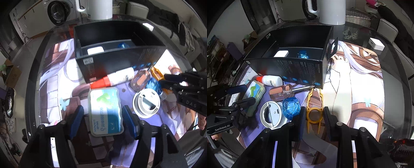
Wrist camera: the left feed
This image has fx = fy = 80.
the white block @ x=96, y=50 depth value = 0.185 metres
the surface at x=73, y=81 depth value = 0.162 metres
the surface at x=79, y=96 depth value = 0.148 metres
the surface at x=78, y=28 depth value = 0.144 metres
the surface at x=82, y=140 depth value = 0.115 metres
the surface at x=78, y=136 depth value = 0.118 metres
